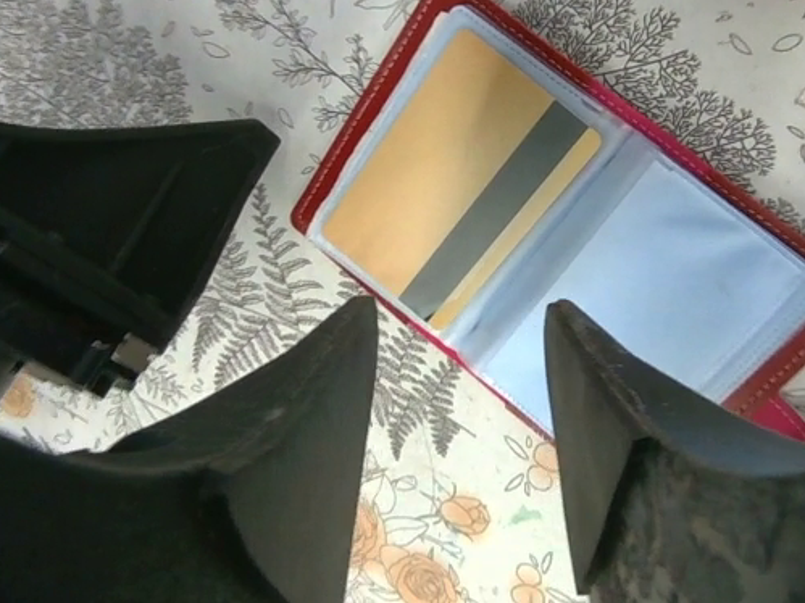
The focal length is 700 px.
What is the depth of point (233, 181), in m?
0.225
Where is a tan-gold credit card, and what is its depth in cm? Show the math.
Pixel: (483, 150)
Opposite edges: (389, 129), (522, 238)
Apparent size = √((522 − 389)² + (238 − 129)²) = 172 px
True size ≈ 5.4 cm
Distance from the camera = focal length × true size ÷ apparent size = 700 × 5.4 ÷ 172 = 22.0 cm
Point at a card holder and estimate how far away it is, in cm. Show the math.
Pixel: (505, 197)
Opposite edges: (363, 97), (766, 404)
Apparent size = √((766 − 363)² + (404 − 97)²) = 507 px
True size ≈ 15.8 cm
Distance from the camera = focal length × true size ÷ apparent size = 700 × 15.8 ÷ 507 = 21.8 cm
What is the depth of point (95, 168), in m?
0.195
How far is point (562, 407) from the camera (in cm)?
13.4
